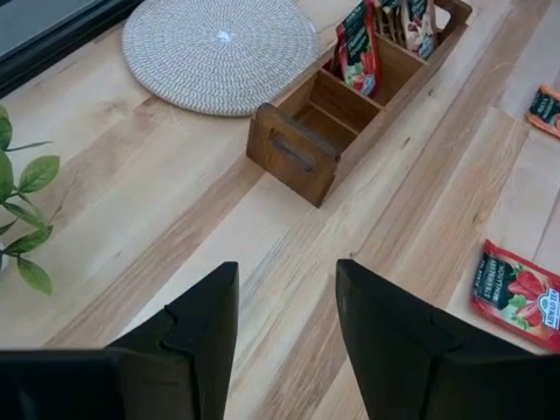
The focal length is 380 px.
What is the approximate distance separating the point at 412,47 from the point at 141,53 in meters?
0.253

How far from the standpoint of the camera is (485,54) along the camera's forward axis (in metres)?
0.442

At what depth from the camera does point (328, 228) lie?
307 mm

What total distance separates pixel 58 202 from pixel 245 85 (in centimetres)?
19.2

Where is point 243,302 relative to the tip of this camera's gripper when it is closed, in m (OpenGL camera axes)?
(-0.029, -0.046, -0.158)

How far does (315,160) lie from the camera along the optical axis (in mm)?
276

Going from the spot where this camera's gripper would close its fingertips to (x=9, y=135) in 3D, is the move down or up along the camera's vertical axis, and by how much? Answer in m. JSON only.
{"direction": "up", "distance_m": 0.062}

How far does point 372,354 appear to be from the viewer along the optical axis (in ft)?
0.269

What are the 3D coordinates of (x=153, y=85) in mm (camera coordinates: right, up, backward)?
(-116, 114, -339)

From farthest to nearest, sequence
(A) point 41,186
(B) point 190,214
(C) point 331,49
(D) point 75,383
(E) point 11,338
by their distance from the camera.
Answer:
(C) point 331,49, (B) point 190,214, (E) point 11,338, (A) point 41,186, (D) point 75,383

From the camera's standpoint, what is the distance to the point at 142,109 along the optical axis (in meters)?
0.333

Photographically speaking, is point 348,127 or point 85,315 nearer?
point 85,315

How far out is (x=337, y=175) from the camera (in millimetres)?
287

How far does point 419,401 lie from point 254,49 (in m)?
0.373

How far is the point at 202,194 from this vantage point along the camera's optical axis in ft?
0.994

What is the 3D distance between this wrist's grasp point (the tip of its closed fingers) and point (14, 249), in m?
0.176

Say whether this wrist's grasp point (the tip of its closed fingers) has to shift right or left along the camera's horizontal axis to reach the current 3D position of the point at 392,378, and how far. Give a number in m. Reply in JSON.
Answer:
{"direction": "right", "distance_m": 0.019}

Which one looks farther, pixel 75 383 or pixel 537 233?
pixel 537 233

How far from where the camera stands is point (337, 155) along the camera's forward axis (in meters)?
0.267

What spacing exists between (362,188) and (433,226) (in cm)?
6.6

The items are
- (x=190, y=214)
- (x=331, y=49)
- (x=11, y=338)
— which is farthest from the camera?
(x=331, y=49)

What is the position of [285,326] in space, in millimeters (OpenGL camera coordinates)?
(3, -81, -265)

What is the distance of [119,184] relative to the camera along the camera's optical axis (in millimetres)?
295

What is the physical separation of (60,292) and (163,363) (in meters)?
0.248

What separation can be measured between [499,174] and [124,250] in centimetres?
33.6

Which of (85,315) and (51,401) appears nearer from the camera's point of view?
(51,401)

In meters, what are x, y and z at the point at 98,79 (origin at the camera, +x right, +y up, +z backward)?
(-0.169, 0.121, -0.340)
